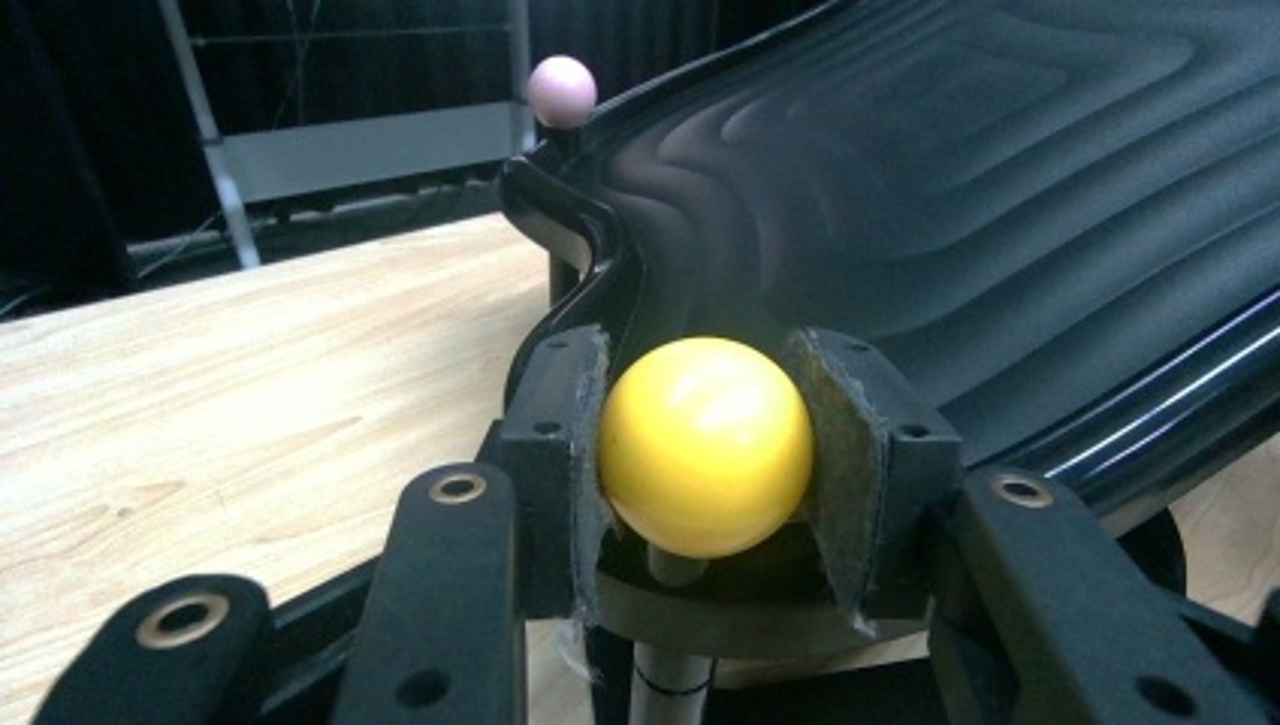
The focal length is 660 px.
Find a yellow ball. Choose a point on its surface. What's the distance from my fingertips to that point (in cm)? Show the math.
Where the fingertips would meet: at (700, 400), depth ≈ 11.2 cm
Yellow ball: at (704, 445), depth ≈ 8.3 cm
Forward = object depth - fingertip depth = 8.3 - 11.2 = -2.9 cm
Right of the fingertips ≈ -0.2 cm
Down from the fingertips ≈ 0.4 cm
Distance = √(forward² + right² + down²) = √((-2.9)² + (-0.2)² + 0.4²) = 2.9 cm
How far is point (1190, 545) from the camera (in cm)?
25.5
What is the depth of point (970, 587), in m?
0.064
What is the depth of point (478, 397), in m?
0.317
